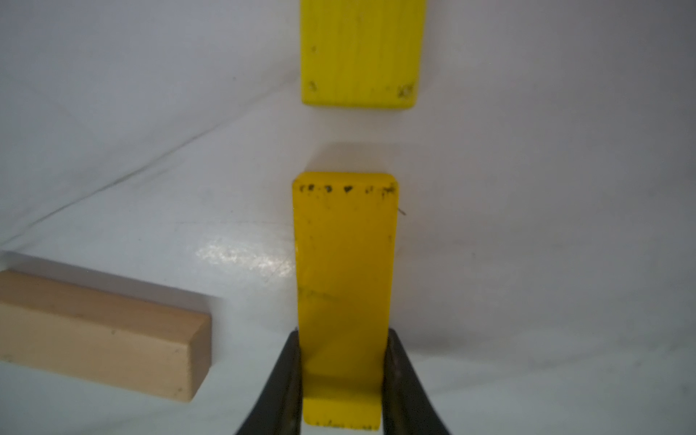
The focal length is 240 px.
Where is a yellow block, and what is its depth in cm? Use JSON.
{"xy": [346, 206], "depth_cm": 6.5}
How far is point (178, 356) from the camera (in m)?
0.086
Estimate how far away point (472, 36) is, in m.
0.064
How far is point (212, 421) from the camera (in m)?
0.115
